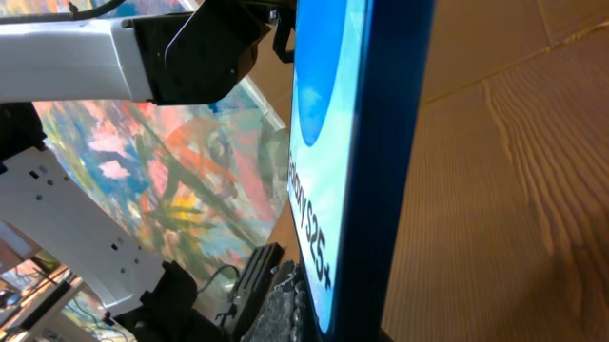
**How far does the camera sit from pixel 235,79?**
Estimated at 19.7 cm.

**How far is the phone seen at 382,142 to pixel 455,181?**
It comes to 45.3 cm.

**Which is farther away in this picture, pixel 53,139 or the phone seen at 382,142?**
pixel 53,139

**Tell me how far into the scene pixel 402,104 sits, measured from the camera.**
Somewhere near 4.4 cm.

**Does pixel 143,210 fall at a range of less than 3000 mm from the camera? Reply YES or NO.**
YES.

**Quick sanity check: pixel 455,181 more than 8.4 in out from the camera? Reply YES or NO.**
YES.

